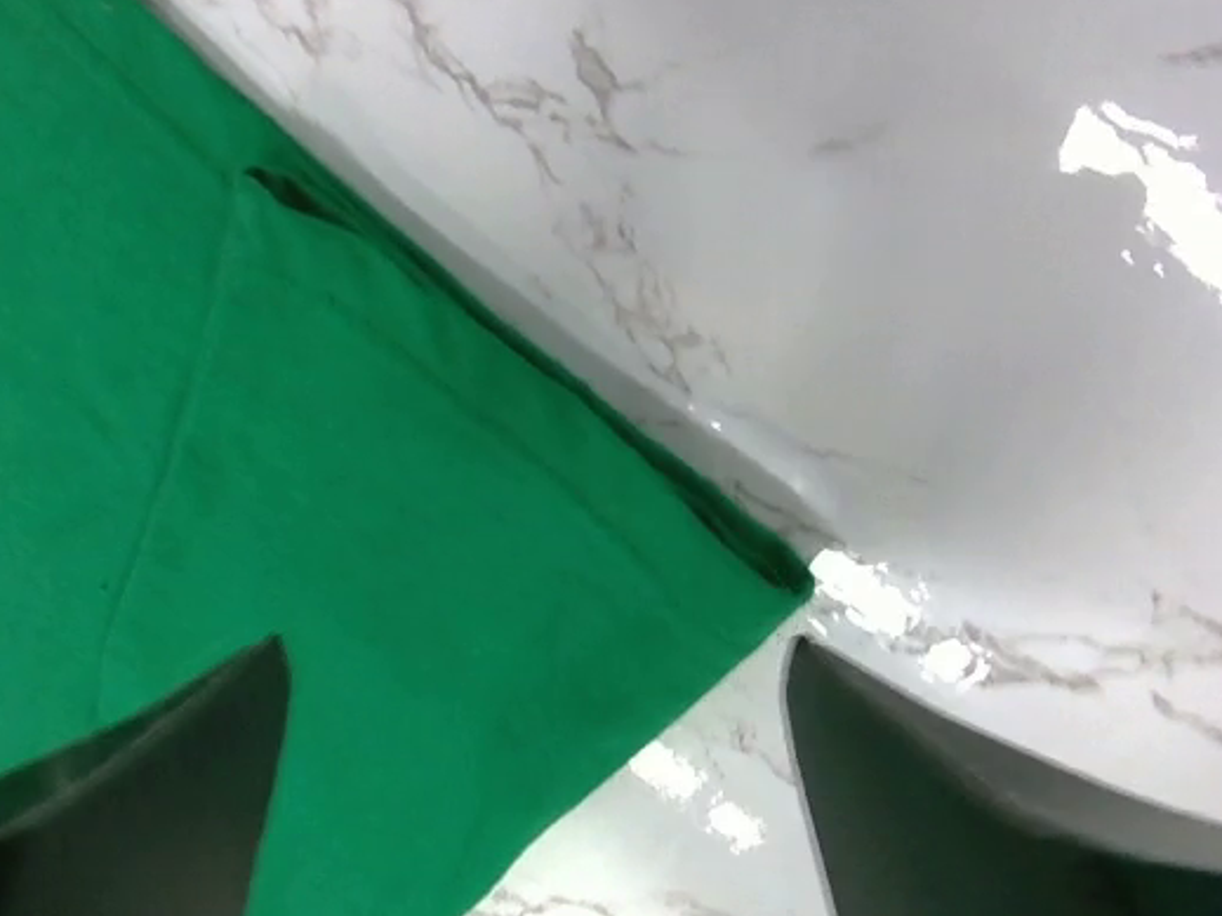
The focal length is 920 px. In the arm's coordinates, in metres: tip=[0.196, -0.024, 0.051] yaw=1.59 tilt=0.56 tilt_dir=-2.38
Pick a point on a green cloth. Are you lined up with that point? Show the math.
Green cloth: pixel (140, 415)
Spot straight below the gripper: (613, 556)
Gap right in the picture ≈ -0.115 m
Gap up in the picture ≈ 0.015 m
Picture right, in the arm's axes = (cos(yaw), sin(yaw)) = (cos(1.59), sin(1.59)) = (-0.019, 1.000)
Picture up, in the arm's axes = (-sin(yaw), cos(yaw)) = (-1.000, -0.019)
Move = gap right * picture right + gap up * picture up = -0.115 * (-0.019, 1.000) + 0.015 * (-1.000, -0.019) = (-0.013, -0.115) m
Target = tip + move = (0.196, -0.024) + (-0.013, -0.115) = (0.183, -0.139) m
Distance to move = sqrt((-0.013)^2 + (-0.115)^2) = 0.116 m
Lined up (within 0.02 m)? 0.116 >= 0.02, so no
